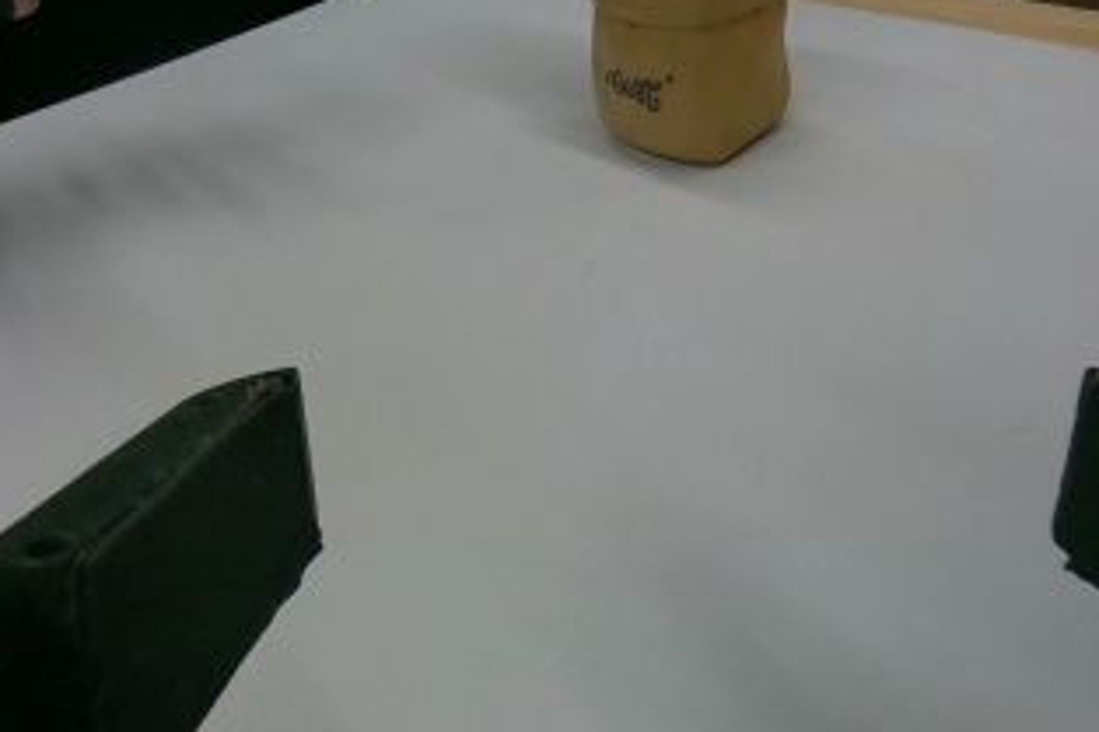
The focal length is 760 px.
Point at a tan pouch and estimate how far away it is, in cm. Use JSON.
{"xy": [691, 71], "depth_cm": 29.0}
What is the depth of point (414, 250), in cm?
30.6
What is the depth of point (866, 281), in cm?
24.6
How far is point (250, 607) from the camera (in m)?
0.078
